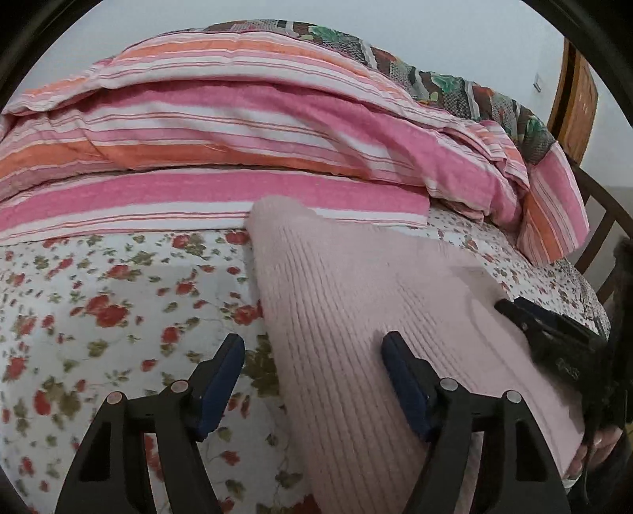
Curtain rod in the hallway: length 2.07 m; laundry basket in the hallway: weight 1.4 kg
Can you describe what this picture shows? Black grippers are held over a bed with a floral sheet, a pink ribbed cloth item and a bunched-up cover.
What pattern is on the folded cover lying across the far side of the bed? Stripes
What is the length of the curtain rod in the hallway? 2.07 m
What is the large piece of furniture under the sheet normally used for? Sleeping
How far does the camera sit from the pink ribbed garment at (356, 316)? 12.3 centimeters
